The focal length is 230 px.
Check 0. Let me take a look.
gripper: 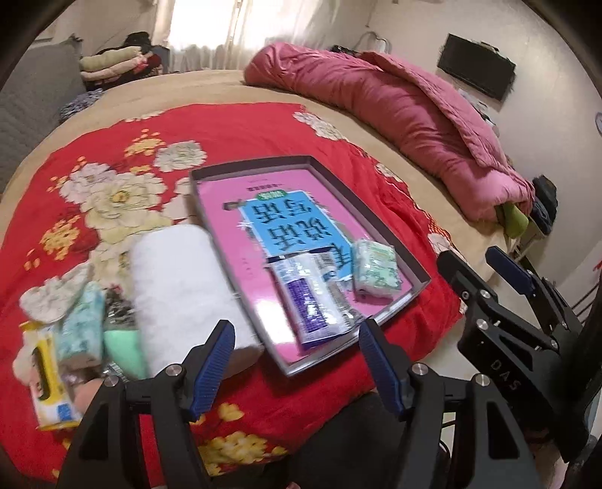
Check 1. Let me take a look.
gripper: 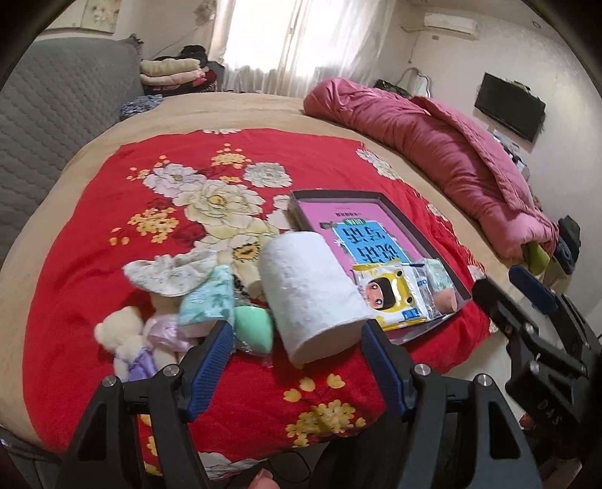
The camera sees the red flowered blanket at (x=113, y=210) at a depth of 31 cm.
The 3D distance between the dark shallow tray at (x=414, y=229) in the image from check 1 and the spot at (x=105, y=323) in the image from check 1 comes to 51 cm.
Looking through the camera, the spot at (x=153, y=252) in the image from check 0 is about 16 cm away.
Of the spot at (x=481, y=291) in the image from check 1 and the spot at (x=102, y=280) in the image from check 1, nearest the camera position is the spot at (x=481, y=291) in the image from check 1.
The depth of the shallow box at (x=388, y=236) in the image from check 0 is 31 cm.
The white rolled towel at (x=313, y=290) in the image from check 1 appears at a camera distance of 21 cm.
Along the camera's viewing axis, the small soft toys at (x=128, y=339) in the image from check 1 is 18 cm out.
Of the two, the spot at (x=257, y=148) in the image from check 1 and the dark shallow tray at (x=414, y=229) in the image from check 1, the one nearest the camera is the dark shallow tray at (x=414, y=229) in the image from check 1.
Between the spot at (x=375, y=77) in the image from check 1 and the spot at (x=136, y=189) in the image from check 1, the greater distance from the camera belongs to the spot at (x=375, y=77) in the image from check 1.
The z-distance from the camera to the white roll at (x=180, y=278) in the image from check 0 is 15 cm.
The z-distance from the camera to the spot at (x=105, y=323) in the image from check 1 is 17 cm.
